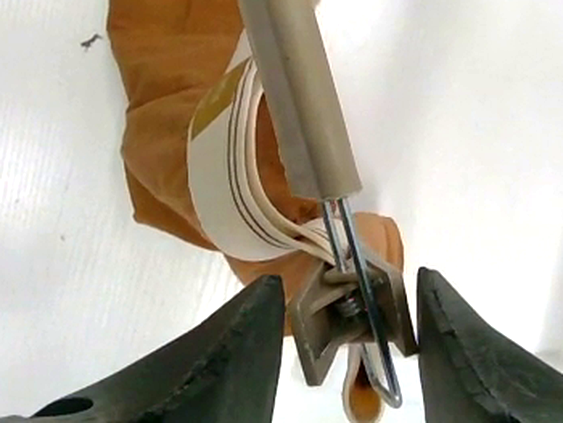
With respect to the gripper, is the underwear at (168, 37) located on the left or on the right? left
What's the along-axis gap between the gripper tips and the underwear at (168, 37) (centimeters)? 22.5
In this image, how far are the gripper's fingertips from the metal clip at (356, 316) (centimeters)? 0.8
